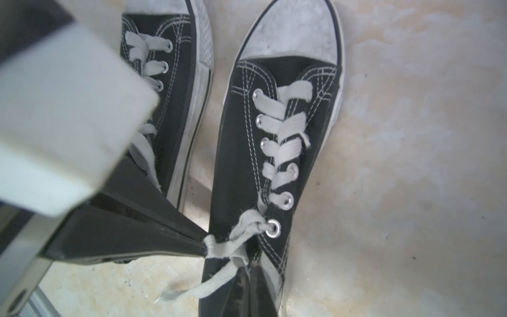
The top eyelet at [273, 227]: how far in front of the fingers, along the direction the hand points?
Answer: 14 millimeters.
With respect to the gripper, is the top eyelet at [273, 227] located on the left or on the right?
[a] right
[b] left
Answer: a
